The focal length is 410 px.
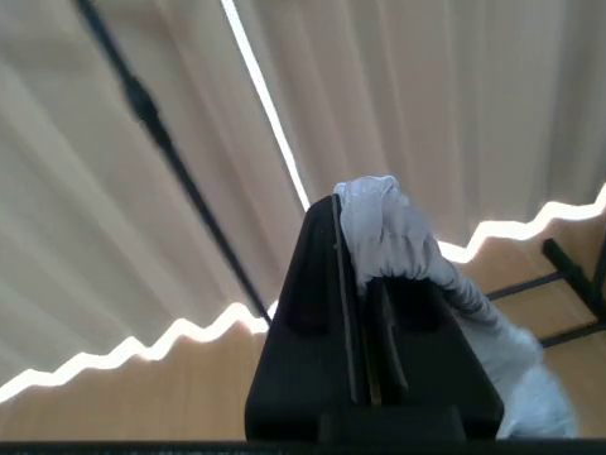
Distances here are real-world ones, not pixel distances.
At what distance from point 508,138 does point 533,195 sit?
227 millimetres

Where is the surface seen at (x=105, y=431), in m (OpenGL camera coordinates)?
(-0.531, -0.548, -1.115)

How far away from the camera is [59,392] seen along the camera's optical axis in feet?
4.066

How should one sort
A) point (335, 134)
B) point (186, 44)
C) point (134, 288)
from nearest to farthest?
point (186, 44) < point (335, 134) < point (134, 288)

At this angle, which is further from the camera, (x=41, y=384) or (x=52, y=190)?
(x=41, y=384)

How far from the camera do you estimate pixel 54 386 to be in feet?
4.134

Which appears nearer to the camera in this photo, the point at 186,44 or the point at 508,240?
the point at 186,44

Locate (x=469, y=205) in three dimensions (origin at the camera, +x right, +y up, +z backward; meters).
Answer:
(0.438, 0.059, -1.075)

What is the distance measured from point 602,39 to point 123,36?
932mm

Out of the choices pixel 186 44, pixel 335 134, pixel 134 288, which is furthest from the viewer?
pixel 134 288

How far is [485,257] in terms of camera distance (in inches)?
45.35

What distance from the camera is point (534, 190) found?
1.078m

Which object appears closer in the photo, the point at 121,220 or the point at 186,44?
the point at 186,44

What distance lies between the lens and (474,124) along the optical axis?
91.8cm

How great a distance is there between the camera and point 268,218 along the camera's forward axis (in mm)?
1006

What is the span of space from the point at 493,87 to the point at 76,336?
1.244m

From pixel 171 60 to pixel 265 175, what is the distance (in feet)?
0.987

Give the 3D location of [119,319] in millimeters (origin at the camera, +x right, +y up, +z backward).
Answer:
(-506, -252, -1145)

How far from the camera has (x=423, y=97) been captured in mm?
857

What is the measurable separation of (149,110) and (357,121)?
471mm

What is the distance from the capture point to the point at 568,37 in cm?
81.4

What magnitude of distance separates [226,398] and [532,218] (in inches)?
38.51

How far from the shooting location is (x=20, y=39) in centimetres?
67.2
